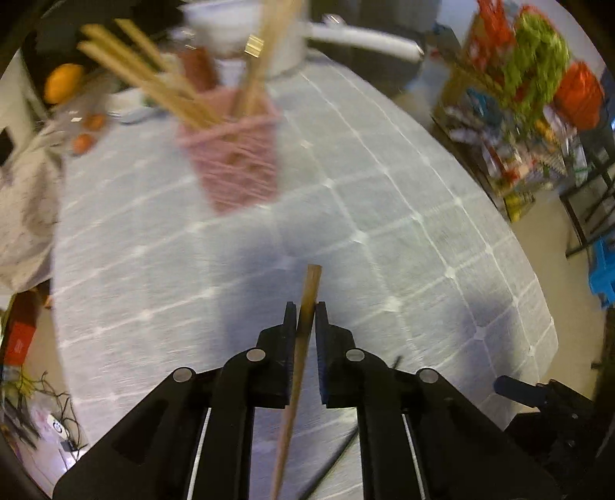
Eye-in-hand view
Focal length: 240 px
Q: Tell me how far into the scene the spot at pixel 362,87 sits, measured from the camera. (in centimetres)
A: approx. 34.1 cm
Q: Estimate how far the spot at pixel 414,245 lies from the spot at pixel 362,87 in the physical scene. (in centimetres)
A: approx. 31.3 cm
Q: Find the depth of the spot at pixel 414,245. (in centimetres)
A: approx. 21.7 cm
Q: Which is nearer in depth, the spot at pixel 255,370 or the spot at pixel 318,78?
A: the spot at pixel 255,370
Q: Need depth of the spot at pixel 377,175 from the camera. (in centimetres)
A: approx. 25.4 cm
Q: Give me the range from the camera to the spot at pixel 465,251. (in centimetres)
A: approx. 21.5 cm
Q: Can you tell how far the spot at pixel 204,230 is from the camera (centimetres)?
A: approx. 21.8 cm
